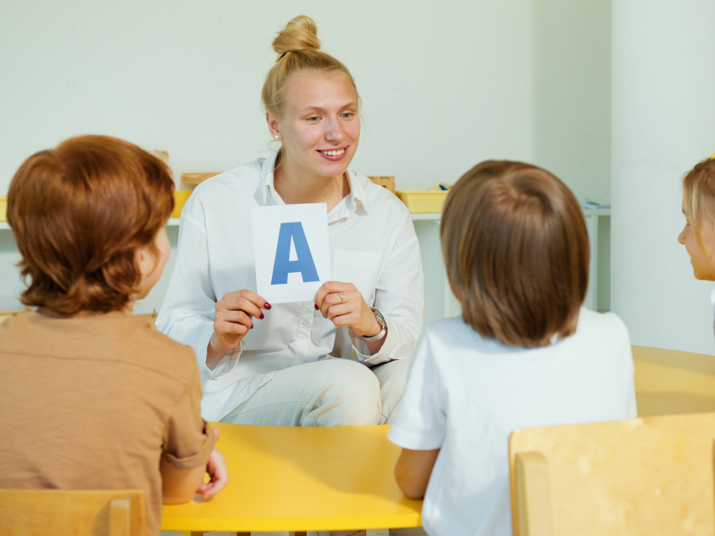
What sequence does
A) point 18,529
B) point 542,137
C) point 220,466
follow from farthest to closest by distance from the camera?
point 542,137
point 220,466
point 18,529

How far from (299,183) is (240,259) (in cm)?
27

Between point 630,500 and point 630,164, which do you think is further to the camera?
point 630,164

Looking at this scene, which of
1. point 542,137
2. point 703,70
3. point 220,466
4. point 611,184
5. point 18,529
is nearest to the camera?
point 18,529

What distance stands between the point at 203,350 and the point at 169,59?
2.02 meters

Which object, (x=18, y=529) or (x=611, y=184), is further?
(x=611, y=184)

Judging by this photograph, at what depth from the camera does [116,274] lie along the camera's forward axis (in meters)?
1.04

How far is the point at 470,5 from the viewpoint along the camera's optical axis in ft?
12.2

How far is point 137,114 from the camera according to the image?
3.30m

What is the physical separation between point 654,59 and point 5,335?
2563 mm

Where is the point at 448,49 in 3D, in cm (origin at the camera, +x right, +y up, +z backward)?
(47, 113, -369)

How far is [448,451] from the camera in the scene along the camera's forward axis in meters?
1.00

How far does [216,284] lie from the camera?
1949mm

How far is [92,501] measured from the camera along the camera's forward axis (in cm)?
88

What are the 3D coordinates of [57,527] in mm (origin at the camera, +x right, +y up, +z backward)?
(-361, -314, -889)

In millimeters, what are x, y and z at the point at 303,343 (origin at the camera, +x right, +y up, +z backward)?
(-145, -203, -1953)

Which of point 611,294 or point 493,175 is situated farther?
point 611,294

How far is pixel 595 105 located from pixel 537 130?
0.38 meters

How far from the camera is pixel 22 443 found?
950 millimetres

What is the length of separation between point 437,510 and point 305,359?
38.1 inches

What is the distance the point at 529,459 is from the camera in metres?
0.89

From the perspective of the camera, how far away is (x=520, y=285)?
3.25ft

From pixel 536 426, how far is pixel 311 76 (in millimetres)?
1253
